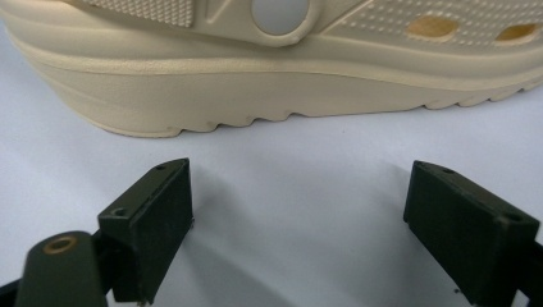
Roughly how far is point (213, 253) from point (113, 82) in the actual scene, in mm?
69 millimetres
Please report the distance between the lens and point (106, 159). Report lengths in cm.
12.0 centimetres
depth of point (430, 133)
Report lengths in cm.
12.9 centimetres
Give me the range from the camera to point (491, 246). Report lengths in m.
0.061 metres
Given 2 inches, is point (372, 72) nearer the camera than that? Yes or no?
no
